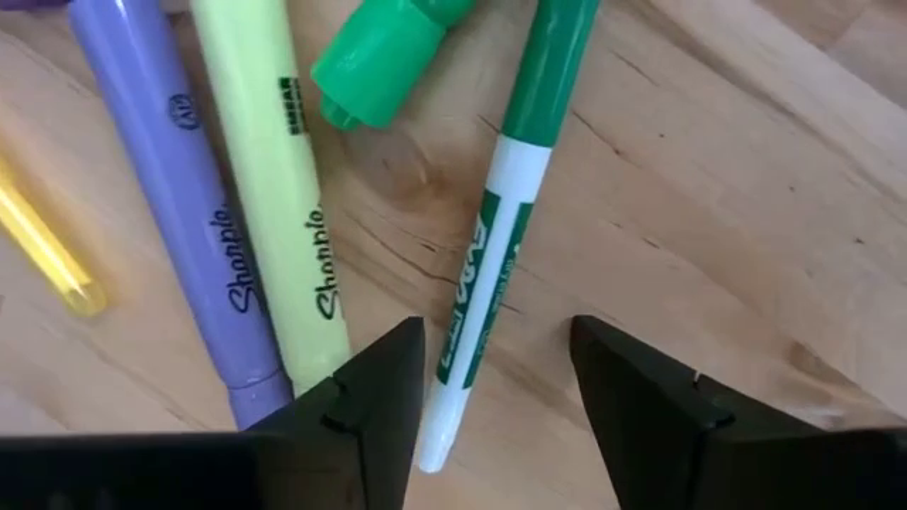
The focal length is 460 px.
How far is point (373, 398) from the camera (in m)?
0.067
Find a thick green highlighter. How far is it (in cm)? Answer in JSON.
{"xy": [379, 51], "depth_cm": 7.9}
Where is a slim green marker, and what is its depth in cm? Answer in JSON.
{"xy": [495, 225], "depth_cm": 8.6}
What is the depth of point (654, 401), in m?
0.070
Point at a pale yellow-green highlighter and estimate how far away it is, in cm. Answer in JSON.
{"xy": [269, 184], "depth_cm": 8.8}
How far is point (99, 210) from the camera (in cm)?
11.3
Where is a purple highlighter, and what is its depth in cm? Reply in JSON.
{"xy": [169, 199], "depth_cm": 9.2}
